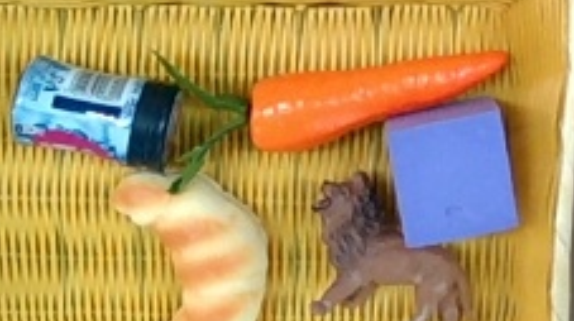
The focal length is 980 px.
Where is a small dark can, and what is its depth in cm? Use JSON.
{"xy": [89, 109], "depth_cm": 50.2}
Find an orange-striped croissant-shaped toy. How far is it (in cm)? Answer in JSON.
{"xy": [201, 269], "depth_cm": 52.6}
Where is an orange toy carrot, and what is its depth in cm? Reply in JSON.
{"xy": [375, 97], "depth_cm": 52.2}
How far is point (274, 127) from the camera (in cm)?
51.8
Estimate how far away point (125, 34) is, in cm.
54.0
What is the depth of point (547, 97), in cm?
50.5
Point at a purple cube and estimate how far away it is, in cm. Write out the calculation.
Position in the image: (451, 170)
Edge pixels: (441, 106), (465, 241)
Size in pixels = √((465 − 441)² + (241 − 106)²) = 137 px
Real size ≈ 6.9 cm
Depth = focal length × real size ÷ size in pixels = 980 × 6.9 ÷ 137 = 49.4 cm
